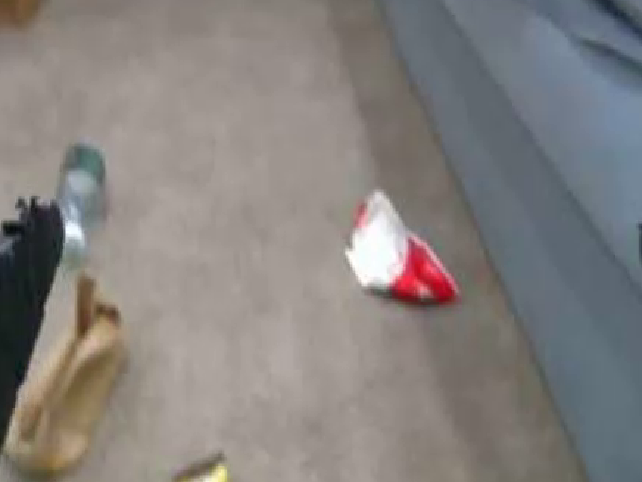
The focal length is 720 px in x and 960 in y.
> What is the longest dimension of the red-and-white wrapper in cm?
roughly 12.8 centimetres
